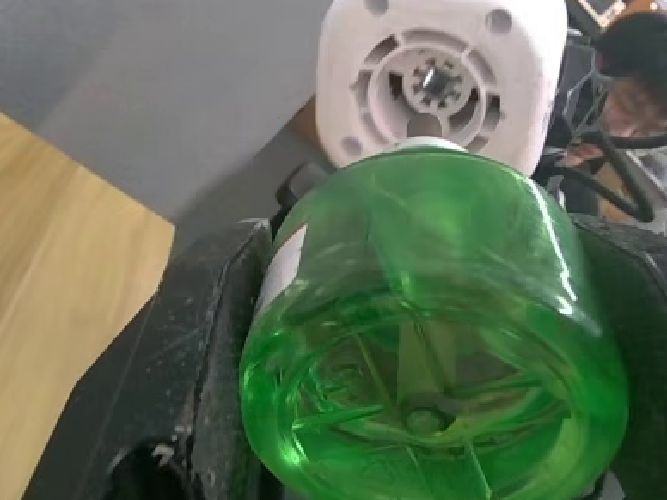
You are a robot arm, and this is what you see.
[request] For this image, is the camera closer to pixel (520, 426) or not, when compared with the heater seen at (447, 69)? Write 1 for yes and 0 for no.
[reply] 1
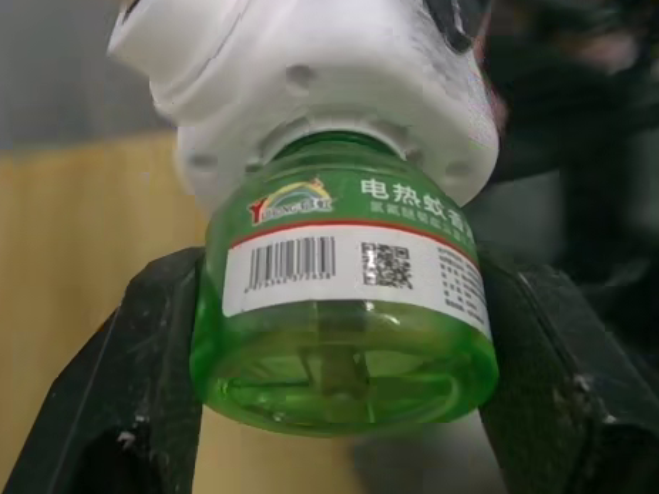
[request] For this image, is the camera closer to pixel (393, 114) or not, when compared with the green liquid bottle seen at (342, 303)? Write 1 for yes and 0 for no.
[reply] 0
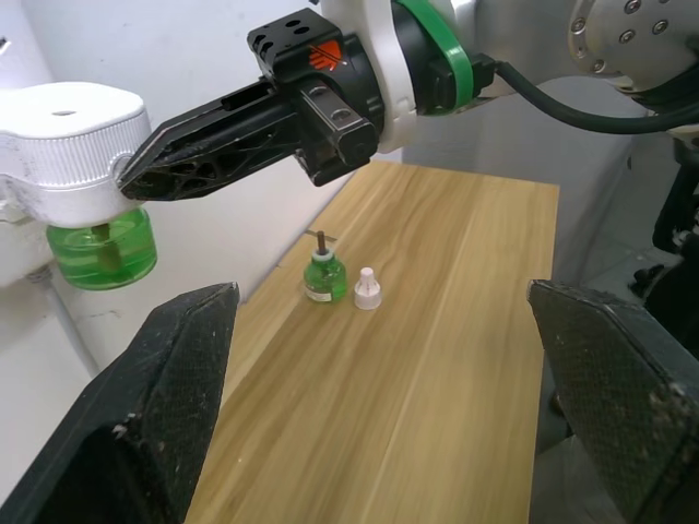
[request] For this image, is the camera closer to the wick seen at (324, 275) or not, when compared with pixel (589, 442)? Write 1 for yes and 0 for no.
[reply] 0
